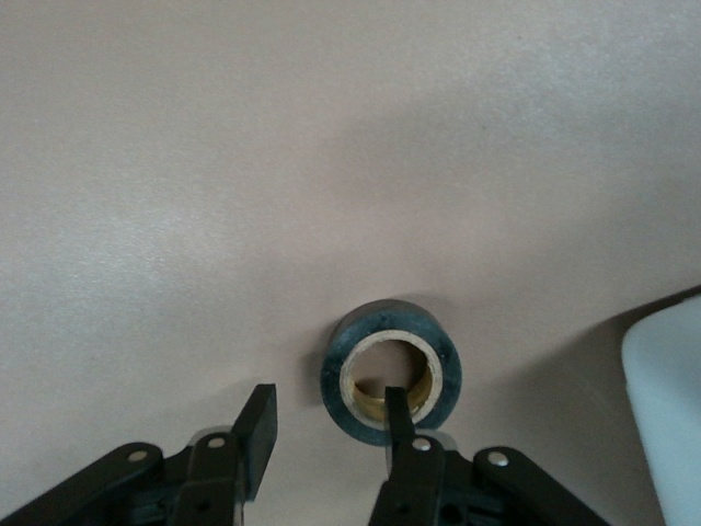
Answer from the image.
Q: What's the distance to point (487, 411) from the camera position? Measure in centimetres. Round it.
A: 17
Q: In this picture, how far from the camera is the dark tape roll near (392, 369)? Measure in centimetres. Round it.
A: 17
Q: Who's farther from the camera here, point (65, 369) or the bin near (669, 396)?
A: point (65, 369)
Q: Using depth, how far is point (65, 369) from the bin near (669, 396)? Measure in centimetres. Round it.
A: 22
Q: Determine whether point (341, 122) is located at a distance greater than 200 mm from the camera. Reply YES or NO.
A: NO.
